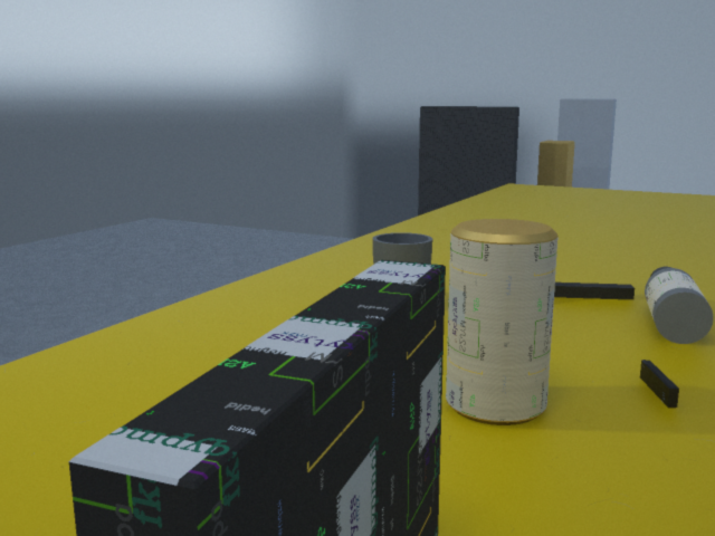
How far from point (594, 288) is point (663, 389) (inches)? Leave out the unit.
10.1
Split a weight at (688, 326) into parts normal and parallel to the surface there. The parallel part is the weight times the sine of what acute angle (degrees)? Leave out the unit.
90
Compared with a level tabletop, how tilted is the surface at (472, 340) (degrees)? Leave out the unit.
90
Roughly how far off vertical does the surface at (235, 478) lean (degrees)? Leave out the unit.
0
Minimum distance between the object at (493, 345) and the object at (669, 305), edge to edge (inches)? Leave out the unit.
6.7
